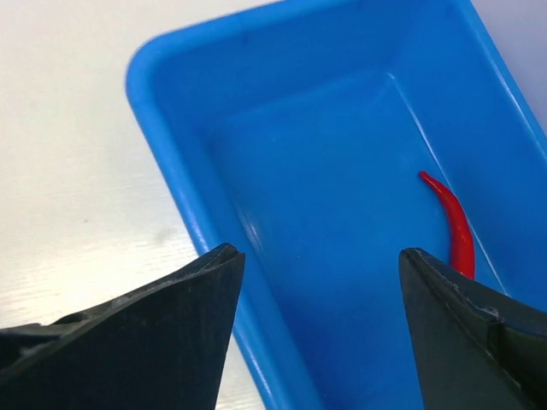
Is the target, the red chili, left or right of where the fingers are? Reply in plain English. With respect to the fingers, the red chili is located on the right.
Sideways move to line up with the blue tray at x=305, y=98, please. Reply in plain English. Compared with the fingertips, the blue tray sits off to the side by 2.2 cm left.
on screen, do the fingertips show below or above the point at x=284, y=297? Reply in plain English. In the image, the fingertips are above the point at x=284, y=297.
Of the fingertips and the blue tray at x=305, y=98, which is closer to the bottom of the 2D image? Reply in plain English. The fingertips are nearer the bottom of the 2D image than the blue tray at x=305, y=98.
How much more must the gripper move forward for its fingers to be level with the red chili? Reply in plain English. Measured along the approach axis, the fingertips are short of the red chili by 14.9 cm.
